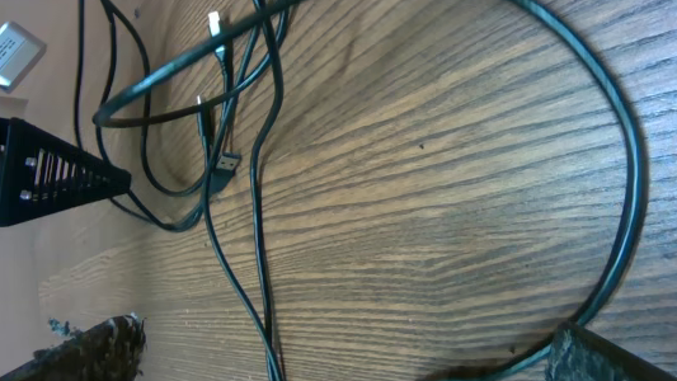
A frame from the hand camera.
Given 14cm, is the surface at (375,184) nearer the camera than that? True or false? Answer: false
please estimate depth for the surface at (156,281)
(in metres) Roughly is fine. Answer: The surface at (156,281) sits about 0.40m away.
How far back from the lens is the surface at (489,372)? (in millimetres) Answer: 160mm.
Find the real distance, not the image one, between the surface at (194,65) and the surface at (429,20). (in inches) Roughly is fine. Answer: Around 9in, point to point.
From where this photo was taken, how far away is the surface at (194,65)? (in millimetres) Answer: Maybe 329mm.
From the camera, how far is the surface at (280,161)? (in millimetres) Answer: I'd estimate 253mm.
